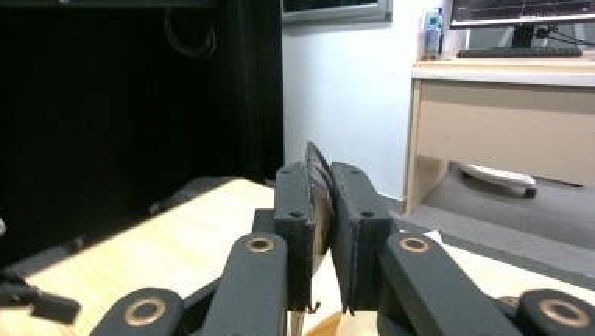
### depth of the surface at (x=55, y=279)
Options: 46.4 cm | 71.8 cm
46.4 cm

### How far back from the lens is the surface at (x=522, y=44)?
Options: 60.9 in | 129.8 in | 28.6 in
60.9 in

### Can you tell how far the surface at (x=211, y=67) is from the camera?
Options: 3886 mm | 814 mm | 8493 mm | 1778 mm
1778 mm

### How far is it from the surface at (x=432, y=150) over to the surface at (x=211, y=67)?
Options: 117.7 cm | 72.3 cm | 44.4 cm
117.7 cm

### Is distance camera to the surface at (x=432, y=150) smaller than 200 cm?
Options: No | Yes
Yes

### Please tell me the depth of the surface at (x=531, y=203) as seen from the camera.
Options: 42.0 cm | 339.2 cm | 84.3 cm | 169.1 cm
169.1 cm

